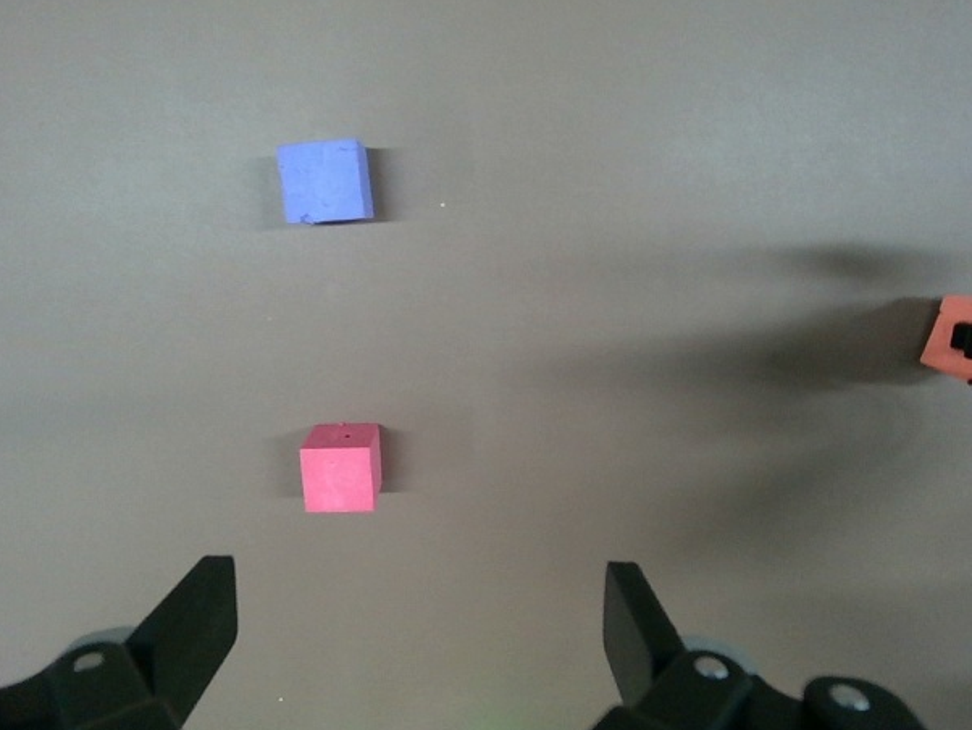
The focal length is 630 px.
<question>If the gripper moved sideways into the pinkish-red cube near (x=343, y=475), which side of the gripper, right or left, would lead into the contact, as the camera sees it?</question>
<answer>Left</answer>
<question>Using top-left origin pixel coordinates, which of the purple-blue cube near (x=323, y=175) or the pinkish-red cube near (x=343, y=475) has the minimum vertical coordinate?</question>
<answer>The purple-blue cube</answer>
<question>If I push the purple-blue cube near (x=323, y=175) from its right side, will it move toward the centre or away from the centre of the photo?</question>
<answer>Away from the centre</answer>
